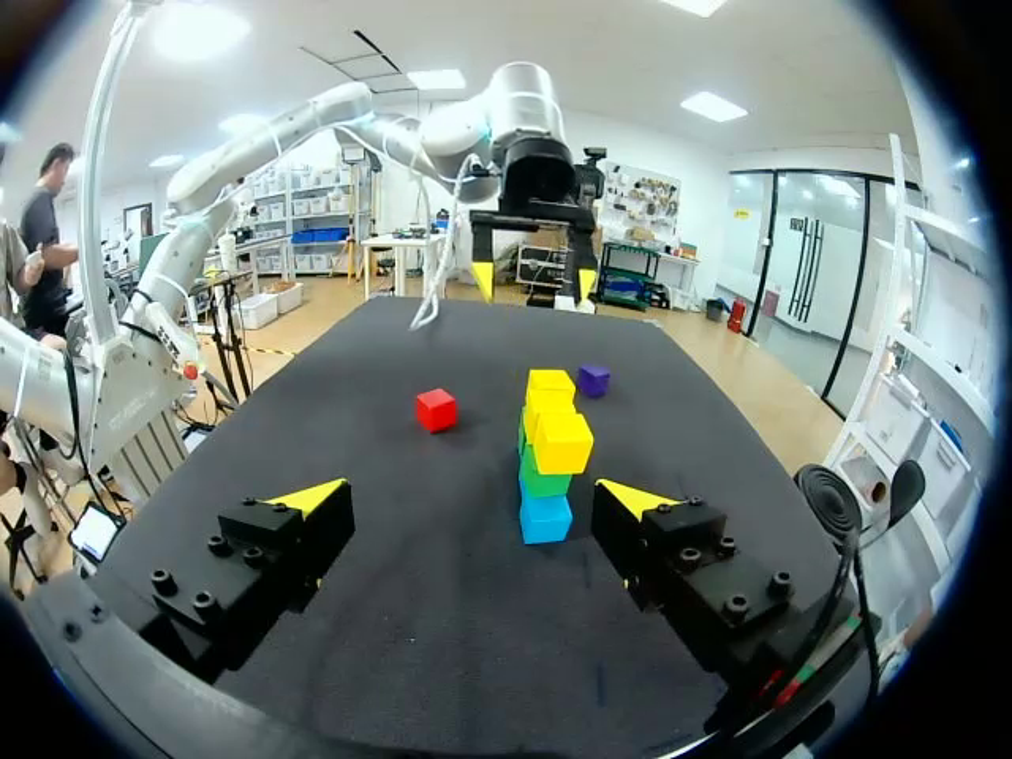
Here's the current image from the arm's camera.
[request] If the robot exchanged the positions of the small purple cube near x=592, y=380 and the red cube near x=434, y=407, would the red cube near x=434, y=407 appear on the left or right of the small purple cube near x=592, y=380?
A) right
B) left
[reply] A)
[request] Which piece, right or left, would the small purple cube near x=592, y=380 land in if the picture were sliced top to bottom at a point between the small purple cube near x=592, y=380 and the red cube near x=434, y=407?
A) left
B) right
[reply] B)
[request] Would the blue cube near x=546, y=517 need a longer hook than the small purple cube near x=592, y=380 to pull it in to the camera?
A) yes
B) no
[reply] B)
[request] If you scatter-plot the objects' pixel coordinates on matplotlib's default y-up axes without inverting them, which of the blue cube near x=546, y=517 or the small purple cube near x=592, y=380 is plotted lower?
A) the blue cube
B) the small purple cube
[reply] B)
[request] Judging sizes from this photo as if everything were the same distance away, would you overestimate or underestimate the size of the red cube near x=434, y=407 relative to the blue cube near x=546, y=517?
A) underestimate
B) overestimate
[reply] A)
